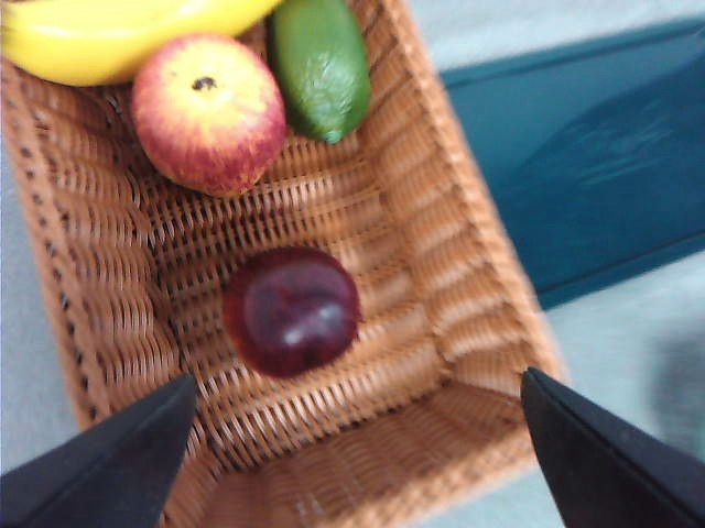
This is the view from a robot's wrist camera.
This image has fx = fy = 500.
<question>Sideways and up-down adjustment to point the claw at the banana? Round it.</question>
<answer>Left: 11 cm, then up: 9 cm.</answer>
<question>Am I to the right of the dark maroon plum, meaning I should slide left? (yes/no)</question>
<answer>Yes.</answer>
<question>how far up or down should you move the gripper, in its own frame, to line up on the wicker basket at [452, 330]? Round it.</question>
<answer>Down: 5 cm.</answer>
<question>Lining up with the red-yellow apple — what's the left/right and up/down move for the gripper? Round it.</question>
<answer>Left: 7 cm, then up: 6 cm.</answer>
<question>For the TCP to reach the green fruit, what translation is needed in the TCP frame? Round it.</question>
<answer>Left: 2 cm, then up: 8 cm, then forward: 16 cm.</answer>
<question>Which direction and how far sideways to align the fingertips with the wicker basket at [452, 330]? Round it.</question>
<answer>Right: 5 cm.</answer>
